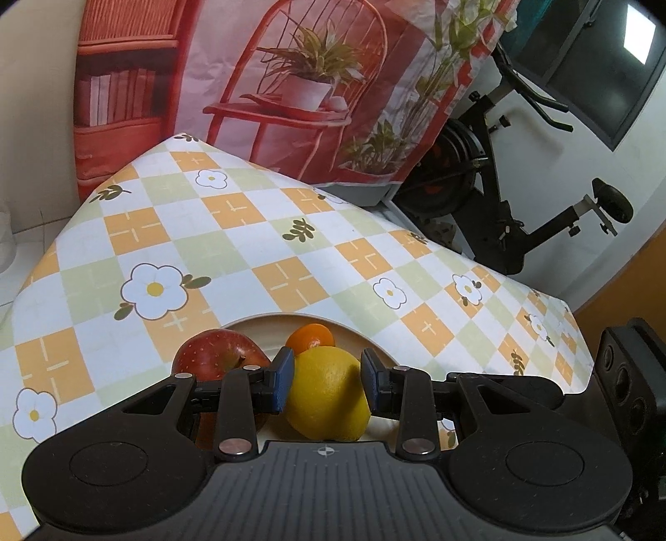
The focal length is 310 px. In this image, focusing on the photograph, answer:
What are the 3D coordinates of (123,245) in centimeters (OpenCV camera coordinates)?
(-17.8, -3.2, 23.0)

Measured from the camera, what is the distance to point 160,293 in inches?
8.66

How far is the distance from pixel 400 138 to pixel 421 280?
83.7 centimetres

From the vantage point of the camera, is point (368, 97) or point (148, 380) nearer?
point (148, 380)

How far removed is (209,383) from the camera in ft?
0.322

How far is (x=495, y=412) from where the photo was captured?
7.7 centimetres

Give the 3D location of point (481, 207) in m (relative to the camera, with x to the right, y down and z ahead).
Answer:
(0.661, -0.319, 1.184)

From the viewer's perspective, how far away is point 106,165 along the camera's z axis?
47.2cm

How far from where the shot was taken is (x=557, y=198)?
111.2 cm

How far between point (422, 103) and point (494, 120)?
1.240 ft

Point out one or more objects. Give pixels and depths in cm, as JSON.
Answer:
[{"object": "table", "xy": [249, 249], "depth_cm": 29.1}, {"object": "lemon", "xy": [328, 395], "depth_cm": 15.1}, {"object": "apple", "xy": [217, 354], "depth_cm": 14.8}]

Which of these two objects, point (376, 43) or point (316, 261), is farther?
point (376, 43)

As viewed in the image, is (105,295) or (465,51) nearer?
(105,295)

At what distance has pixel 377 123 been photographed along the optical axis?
90.3 cm

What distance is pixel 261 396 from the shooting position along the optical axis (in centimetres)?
9.9

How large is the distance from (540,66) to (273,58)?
57.74 inches

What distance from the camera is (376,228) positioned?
0.414m

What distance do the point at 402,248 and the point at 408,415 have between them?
0.352 meters
